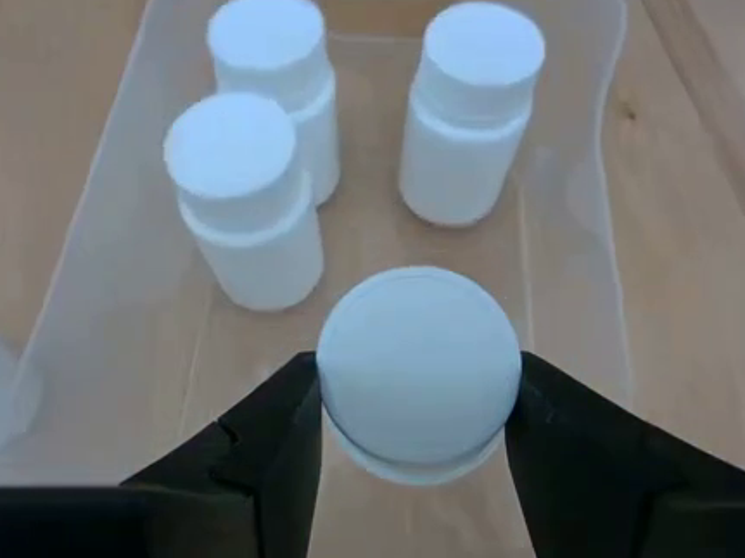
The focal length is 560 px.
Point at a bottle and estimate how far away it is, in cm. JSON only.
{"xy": [471, 95], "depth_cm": 16.3}
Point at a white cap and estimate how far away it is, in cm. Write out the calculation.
Pixel: (417, 353)
Edge pixels: (404, 268), (438, 483)
Size in the image = sqrt((438 - 404)^2 + (483 - 268)^2) = 218 px
Physical size: about 3.7 cm
Depth = focal length * physical size / size in the image = 560 * 3.7 / 218 = 9.5 cm
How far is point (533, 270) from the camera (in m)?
0.215
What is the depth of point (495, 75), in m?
0.161
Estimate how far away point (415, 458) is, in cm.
9.0
